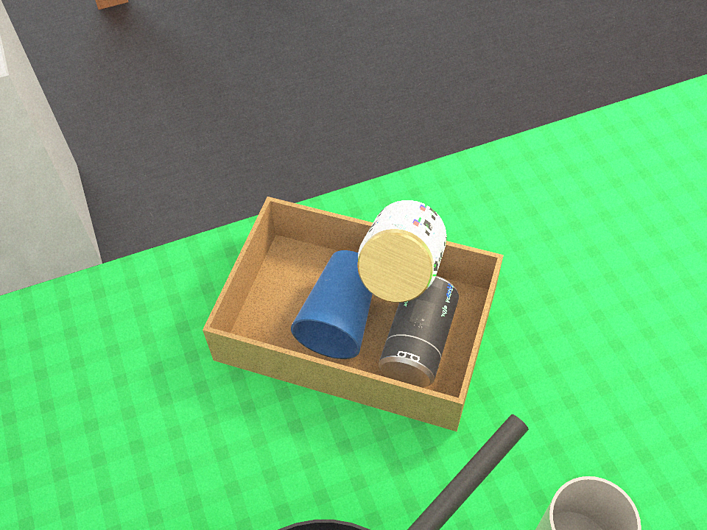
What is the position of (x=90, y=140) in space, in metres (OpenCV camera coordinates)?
(-0.775, -0.366, 2.437)

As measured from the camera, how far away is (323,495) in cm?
89.7

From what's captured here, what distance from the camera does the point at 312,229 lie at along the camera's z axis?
1.05 m

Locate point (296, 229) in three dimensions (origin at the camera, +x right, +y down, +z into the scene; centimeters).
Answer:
(-7.3, -4.6, 106.2)

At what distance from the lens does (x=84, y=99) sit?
253.4cm

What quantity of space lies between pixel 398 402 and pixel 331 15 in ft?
6.73

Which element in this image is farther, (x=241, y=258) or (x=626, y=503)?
(x=241, y=258)

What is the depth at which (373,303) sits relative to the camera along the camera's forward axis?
3.369 ft

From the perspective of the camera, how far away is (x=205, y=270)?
3.489 ft

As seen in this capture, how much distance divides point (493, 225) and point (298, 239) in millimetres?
258

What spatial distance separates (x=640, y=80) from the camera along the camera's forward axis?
252.4 centimetres

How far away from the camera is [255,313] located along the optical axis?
40.25 inches

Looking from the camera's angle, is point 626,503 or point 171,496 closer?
point 626,503

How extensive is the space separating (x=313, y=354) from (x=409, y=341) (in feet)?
0.43

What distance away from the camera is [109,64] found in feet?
8.59

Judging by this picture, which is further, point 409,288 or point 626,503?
point 409,288

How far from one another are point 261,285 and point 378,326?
159mm
